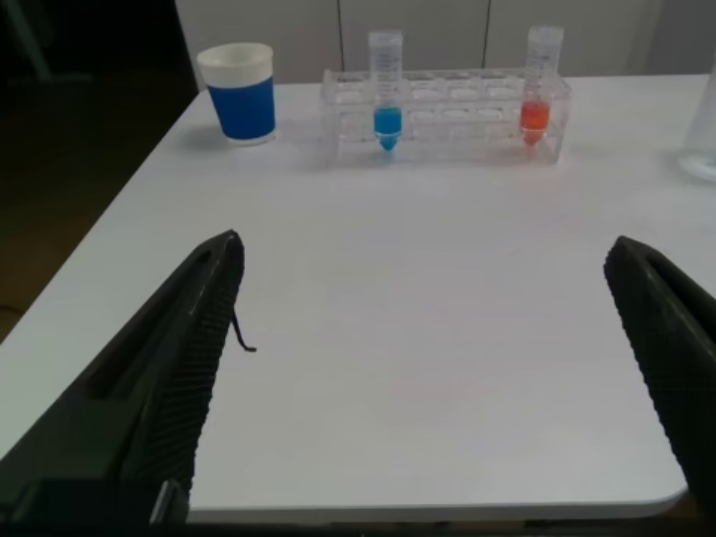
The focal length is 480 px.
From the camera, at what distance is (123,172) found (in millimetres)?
2088

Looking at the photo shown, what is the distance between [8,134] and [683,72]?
284.2 cm

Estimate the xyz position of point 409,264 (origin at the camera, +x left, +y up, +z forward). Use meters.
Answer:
(-0.041, 0.003, 0.376)

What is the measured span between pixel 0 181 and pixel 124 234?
2.133 meters

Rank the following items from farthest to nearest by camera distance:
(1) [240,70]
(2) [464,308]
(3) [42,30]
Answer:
1. (3) [42,30]
2. (1) [240,70]
3. (2) [464,308]

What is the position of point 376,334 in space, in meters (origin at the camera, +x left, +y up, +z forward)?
(-0.013, -0.044, 0.324)

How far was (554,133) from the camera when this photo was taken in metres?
0.467

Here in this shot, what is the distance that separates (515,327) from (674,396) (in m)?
0.243

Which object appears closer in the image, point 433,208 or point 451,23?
point 433,208

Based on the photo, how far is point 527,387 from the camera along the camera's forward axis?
28.6 cm

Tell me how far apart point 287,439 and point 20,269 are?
1728 mm

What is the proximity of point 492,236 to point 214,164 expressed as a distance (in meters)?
0.302

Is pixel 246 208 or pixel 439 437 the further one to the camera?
pixel 246 208

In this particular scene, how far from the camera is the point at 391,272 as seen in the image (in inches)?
14.53

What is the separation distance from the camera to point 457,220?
41.6 centimetres

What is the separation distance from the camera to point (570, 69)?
1.168m

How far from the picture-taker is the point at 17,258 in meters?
1.669

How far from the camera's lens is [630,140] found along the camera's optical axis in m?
0.513

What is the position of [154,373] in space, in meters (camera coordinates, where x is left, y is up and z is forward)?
(0.031, -0.016, 0.075)

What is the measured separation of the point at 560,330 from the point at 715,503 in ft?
0.839

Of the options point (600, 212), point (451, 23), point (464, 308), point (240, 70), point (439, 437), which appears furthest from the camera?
point (451, 23)

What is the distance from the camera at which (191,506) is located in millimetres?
247
